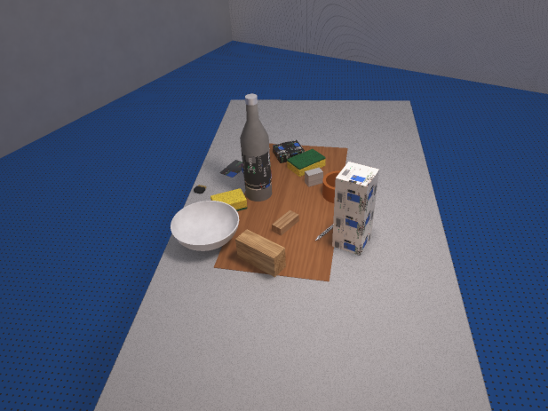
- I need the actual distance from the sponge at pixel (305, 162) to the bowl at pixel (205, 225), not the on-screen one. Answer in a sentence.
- The vector from the sponge at pixel (305, 162) to the bowl at pixel (205, 225) has a length of 375 mm.
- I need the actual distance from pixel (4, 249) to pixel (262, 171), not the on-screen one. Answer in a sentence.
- The vector from pixel (4, 249) to pixel (262, 171) has a length of 1639 mm.
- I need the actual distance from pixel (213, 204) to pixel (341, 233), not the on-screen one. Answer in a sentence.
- The vector from pixel (213, 204) to pixel (341, 233) has a length of 350 mm.
